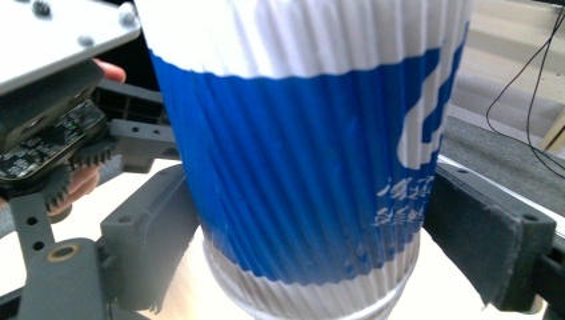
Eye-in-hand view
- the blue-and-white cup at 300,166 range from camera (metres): 0.052
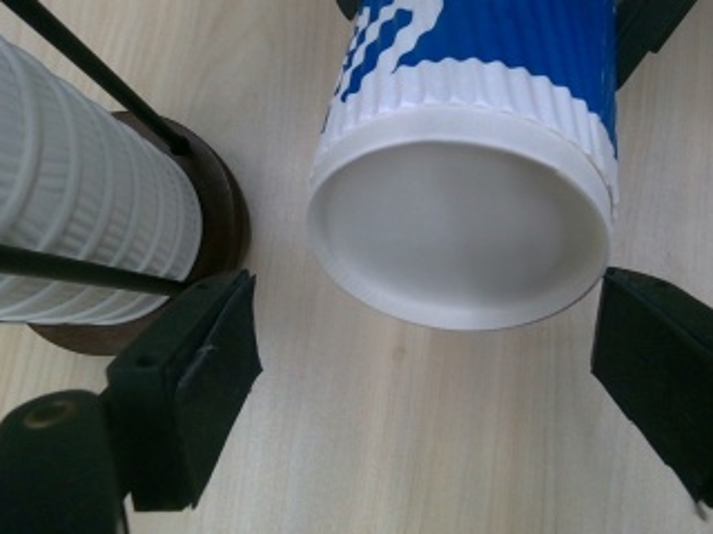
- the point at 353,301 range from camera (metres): 0.207
